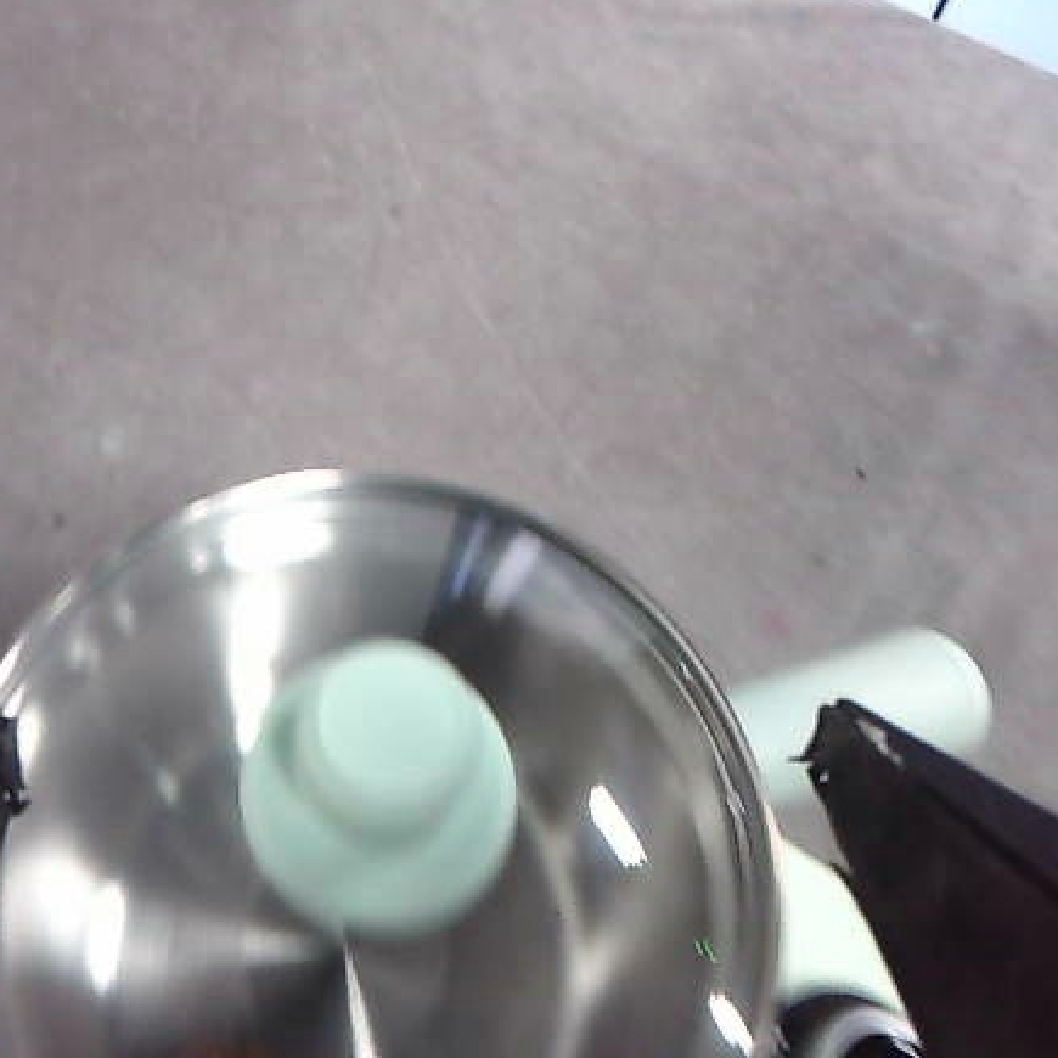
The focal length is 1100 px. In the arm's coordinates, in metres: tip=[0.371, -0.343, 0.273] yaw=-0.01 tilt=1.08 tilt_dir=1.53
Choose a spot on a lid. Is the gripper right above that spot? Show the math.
Lid: at (356, 794)
Where the gripper would land: (401, 1010)
Gap right in the picture ≈ -0.009 m
Gap up in the picture ≈ 0.021 m
Picture right, in the arm's axes = (cos(yaw), sin(yaw)) = (cos(-0.01), sin(-0.01)) = (1.000, -0.010)
Picture up, in the arm's axes = (-sin(yaw), cos(yaw)) = (0.010, 1.000)
Move = gap right × picture right + gap up × picture up = -0.009 × (1.000, -0.010) + 0.021 × (0.010, 1.000) = (-0.009, 0.021) m
Target = tip + move = (0.371, -0.343) + (-0.009, 0.021) = (0.362, -0.322) m
Length of the move = √((-0.009)² + 0.021²) = 0.023 m
Lined up (within 0.02 m)? 0.023 ≥ 0.02, so no
